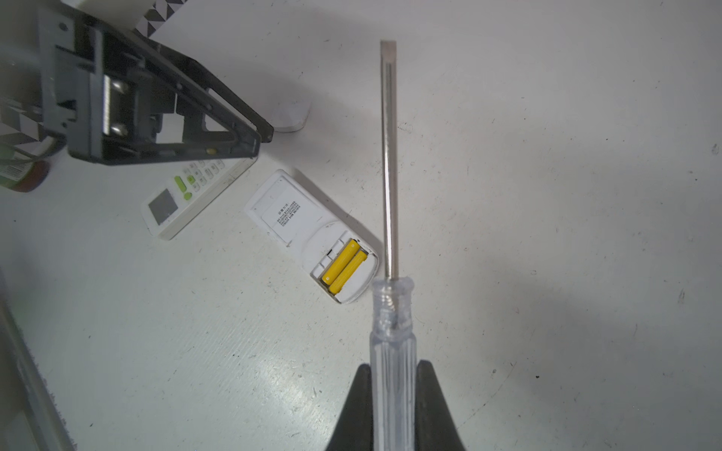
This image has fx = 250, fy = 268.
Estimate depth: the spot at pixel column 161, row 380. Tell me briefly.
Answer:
Depth: 230 mm.
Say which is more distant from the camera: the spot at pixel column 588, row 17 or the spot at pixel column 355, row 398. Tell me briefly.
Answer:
Farther: the spot at pixel column 588, row 17
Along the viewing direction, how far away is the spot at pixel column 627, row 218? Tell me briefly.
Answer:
Approximately 199 mm.
